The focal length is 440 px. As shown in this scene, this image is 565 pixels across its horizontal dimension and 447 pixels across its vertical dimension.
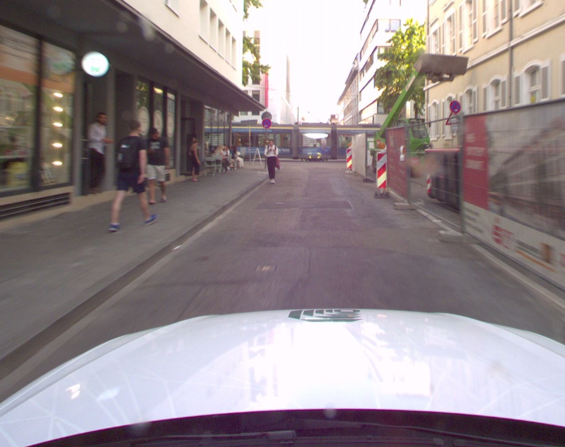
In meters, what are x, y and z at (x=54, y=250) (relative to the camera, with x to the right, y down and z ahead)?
(-2.93, 0.29, 6.10)

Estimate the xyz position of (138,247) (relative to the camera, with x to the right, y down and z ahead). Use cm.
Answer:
(-197, 28, 643)

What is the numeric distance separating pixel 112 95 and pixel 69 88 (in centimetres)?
270

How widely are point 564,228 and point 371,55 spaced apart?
5243 cm

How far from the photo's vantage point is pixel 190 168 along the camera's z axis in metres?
18.3

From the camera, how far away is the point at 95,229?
7.41 metres

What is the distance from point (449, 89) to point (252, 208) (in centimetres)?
1518

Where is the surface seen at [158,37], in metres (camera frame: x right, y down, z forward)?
(-2.62, -3.87, 8.97)

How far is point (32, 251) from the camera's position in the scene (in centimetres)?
597

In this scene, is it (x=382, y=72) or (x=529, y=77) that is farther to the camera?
(x=382, y=72)

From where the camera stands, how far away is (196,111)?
1847 centimetres

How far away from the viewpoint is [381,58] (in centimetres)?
4301

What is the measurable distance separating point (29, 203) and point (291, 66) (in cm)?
7014

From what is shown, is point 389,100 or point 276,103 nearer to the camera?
point 389,100

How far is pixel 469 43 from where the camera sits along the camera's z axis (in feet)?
59.7

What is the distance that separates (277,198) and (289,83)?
6134 centimetres

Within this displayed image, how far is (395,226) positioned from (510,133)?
11.3 feet

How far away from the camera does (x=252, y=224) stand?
328 inches

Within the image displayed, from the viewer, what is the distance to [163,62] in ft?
38.7

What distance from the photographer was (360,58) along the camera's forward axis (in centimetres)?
6463

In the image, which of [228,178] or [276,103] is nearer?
[228,178]

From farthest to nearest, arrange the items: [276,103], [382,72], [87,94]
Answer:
[276,103] → [382,72] → [87,94]

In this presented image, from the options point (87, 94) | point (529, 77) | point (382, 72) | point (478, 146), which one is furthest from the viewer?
point (382, 72)
